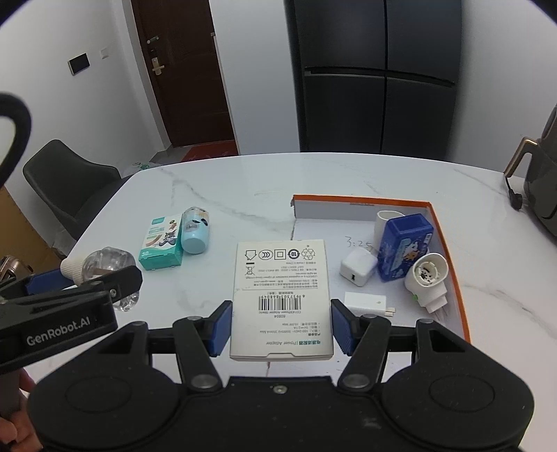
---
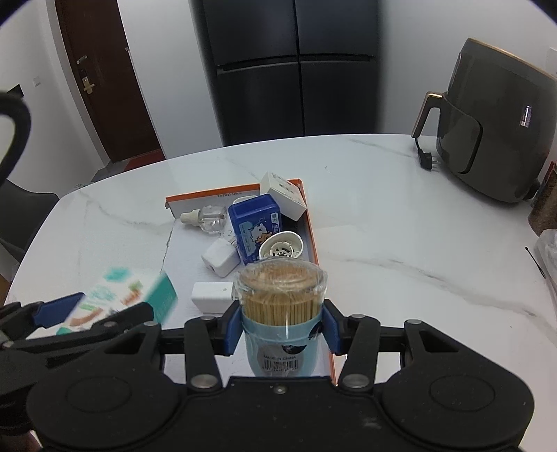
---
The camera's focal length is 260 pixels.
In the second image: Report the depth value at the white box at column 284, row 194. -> 33.5 centimetres
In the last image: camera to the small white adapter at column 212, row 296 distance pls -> 28.6 centimetres
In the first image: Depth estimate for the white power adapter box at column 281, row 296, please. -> 13.5 centimetres
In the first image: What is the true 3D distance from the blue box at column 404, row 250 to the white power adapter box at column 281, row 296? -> 21.9 centimetres
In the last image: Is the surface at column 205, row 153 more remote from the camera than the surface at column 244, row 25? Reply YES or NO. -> NO
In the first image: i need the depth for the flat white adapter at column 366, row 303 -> 27.6 centimetres
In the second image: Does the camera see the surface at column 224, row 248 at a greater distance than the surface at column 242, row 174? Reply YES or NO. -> NO
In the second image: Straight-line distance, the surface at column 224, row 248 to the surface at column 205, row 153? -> 35.0 centimetres
